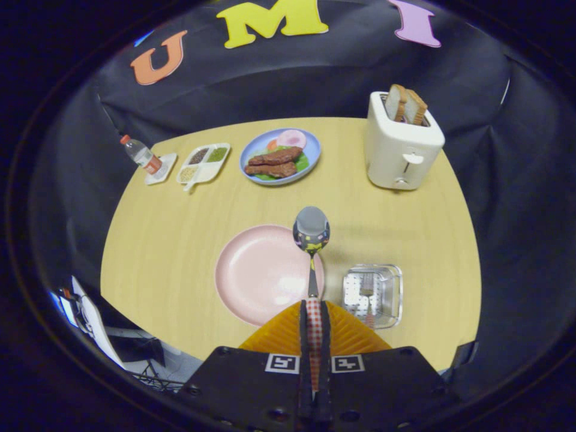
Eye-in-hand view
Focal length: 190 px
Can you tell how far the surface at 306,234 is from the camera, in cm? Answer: About 16.1 cm
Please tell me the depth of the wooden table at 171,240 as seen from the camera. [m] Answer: About 0.407 m
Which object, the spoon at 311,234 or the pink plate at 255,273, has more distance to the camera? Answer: The pink plate
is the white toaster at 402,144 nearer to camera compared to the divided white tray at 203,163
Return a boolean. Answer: True
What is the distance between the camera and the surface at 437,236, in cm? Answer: About 29.4 cm
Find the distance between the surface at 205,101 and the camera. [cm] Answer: About 54.8 cm
